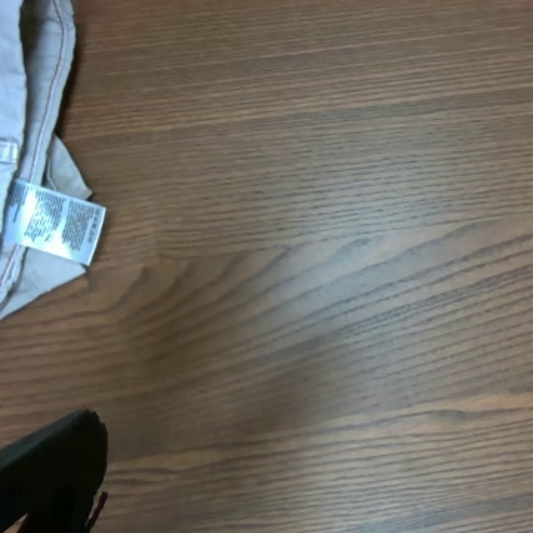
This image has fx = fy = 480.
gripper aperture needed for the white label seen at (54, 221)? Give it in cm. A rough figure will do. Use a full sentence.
The white label seen at (54, 221) has a width of 4 cm.
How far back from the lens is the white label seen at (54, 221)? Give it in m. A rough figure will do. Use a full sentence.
Along the camera's viewing axis, the white label seen at (54, 221) is 0.28 m out.
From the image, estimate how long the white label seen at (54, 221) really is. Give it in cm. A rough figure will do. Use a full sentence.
The true length of the white label seen at (54, 221), not its pixel size, is 6 cm.
